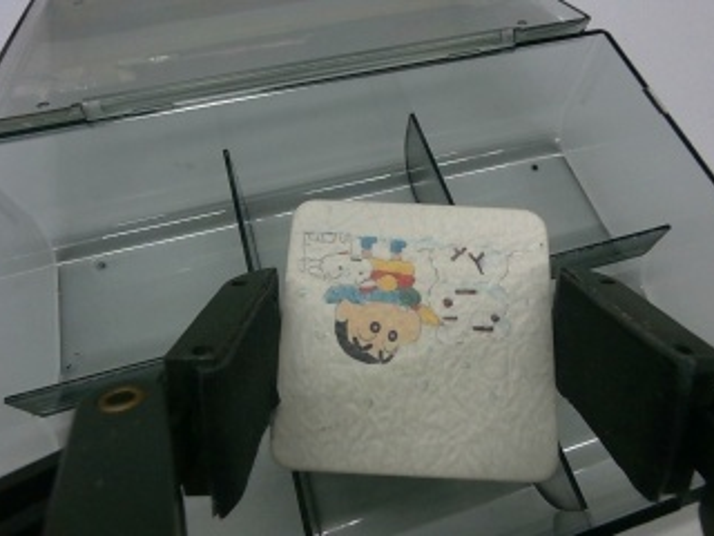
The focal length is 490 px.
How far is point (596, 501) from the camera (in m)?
0.131
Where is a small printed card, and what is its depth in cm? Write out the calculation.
Pixel: (418, 360)
Opposite edges: (282, 333), (549, 347)
Size in pixels = sqrt((549 - 282)**2 + (347 - 333)**2) = 267 px
Real size ~ 5.0 cm
Depth = focal length * real size / size in pixels = 490 * 5.0 / 267 = 9.2 cm
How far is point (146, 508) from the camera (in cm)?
4.7
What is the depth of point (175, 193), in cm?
15.9
